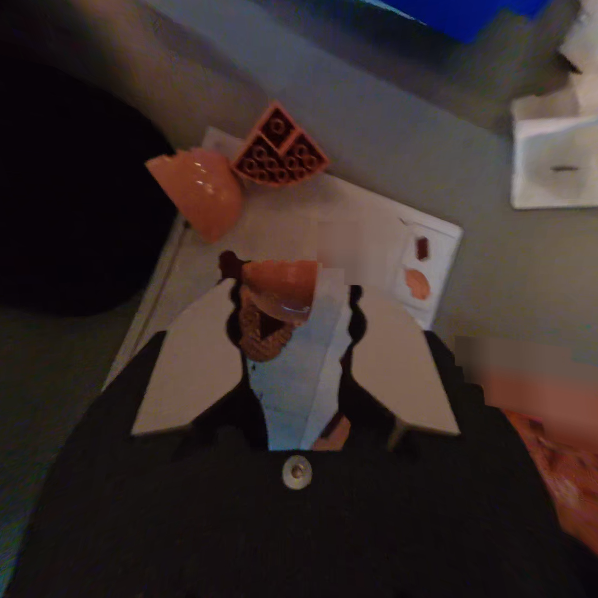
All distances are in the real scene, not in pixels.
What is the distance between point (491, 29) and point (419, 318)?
0.21 metres

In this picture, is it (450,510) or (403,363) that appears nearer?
(450,510)

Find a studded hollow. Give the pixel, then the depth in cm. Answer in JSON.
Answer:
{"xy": [280, 149], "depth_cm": 13.8}

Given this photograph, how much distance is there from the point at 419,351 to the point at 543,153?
19.3 centimetres

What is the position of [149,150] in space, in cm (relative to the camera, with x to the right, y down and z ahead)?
(-8.3, -8.3, 14.0)

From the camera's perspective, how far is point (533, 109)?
171 mm

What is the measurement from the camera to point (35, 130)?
131mm

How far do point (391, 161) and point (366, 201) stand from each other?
0.109 ft

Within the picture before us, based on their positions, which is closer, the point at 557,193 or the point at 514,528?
the point at 514,528

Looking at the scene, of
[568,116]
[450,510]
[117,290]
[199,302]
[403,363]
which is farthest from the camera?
[568,116]

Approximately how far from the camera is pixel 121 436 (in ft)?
0.19

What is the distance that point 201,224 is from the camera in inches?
5.29

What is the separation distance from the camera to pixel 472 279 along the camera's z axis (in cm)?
17.2

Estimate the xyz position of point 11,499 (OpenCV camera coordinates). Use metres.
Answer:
(-0.157, 0.110, 0.137)

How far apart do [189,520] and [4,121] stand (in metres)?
0.20

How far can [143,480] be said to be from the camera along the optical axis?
51 millimetres

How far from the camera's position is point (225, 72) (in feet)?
0.52

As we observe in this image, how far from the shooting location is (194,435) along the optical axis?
0.202 feet
